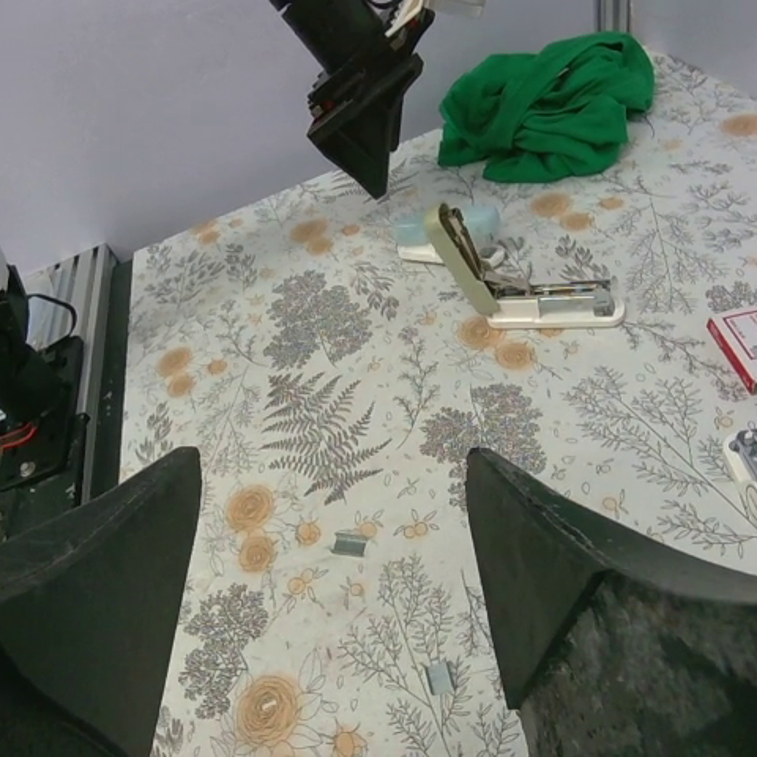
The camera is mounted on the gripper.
To grasp the red-printed box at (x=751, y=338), the jaws have to slide right.
Looking down the gripper's axis, the fingertips are behind the red-printed box by 0.21 m.
